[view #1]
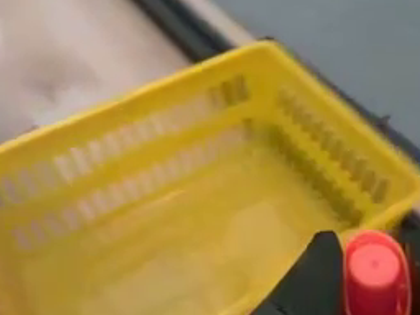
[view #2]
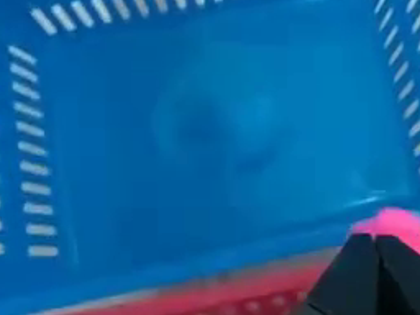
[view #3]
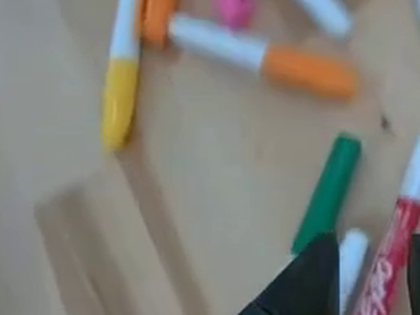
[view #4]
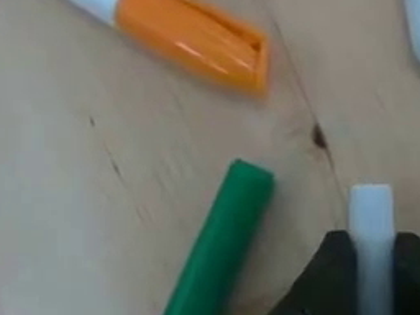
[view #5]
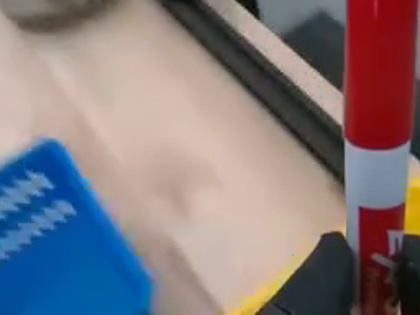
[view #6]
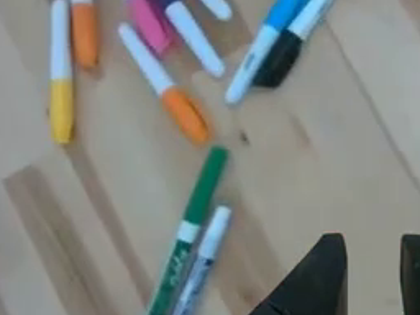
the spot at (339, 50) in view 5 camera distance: 0.858 metres
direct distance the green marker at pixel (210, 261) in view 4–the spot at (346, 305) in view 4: 0.030 metres
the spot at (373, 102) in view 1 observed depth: 1.530 metres
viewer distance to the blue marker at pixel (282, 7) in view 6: 0.311 metres
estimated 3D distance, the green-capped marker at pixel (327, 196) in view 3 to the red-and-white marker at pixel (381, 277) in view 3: 0.034 metres
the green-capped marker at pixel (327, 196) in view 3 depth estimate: 0.181 metres
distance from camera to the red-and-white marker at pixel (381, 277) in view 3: 0.165 metres
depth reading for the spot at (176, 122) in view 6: 0.332 metres
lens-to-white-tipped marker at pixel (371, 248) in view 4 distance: 0.087 metres
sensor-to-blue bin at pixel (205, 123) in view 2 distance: 0.200 metres
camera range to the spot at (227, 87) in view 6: 0.326 metres
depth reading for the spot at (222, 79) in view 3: 0.223 metres
